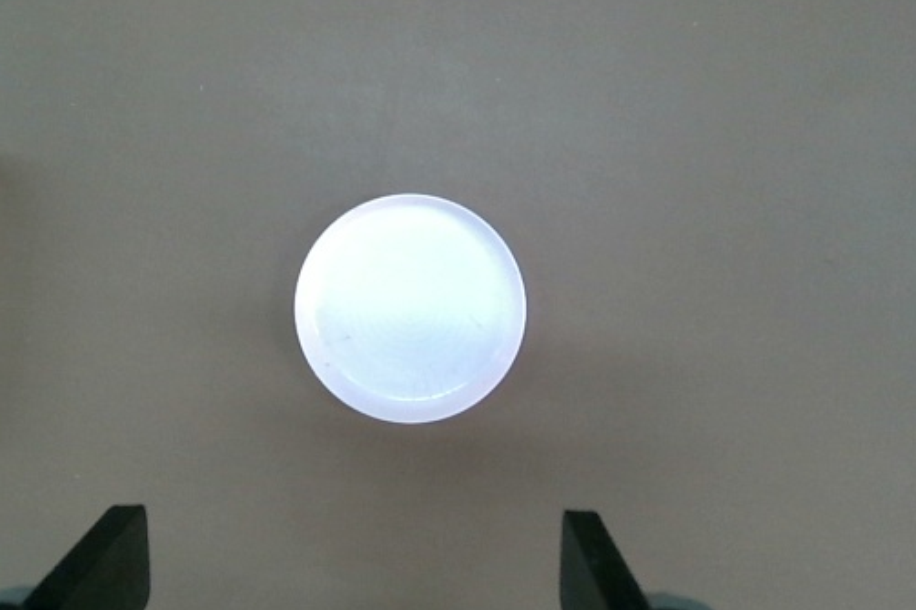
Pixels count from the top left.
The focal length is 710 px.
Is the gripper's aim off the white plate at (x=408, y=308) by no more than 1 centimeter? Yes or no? No
